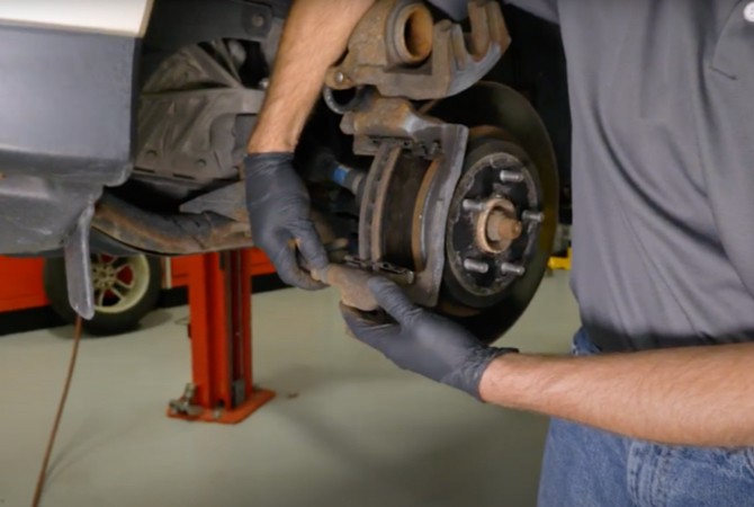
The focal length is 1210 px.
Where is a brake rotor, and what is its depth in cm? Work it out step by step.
Location: (504, 199)
Edge pixels: (491, 339), (504, 87)
Apparent size = √((504 − 491)² + (339 − 87)²) = 252 px
Real size ≈ 32.8 cm
Distance from the camera = focal length × real size ÷ apparent size = 1210 × 32.8 ÷ 252 = 157.5 cm
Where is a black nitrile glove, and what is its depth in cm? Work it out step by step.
Location: (422, 340)
Edge pixels: (341, 307), (483, 372)
Apparent size = √((483 − 341)² + (372 − 307)²) = 156 px
Real size ≈ 17.5 cm
Distance from the camera = focal length × real size ÷ apparent size = 1210 × 17.5 ÷ 156 = 135.7 cm
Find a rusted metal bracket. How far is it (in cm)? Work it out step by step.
Location: (429, 192)
Edge pixels: (397, 99), (422, 304)
Apparent size = √((422 − 397)² + (304 − 99)²) = 207 px
Real size ≈ 25.1 cm
Distance from the camera = focal length × real size ÷ apparent size = 1210 × 25.1 ÷ 207 = 146.7 cm
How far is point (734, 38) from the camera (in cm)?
122.1
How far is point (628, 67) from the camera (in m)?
1.315
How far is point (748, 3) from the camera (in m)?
1.211
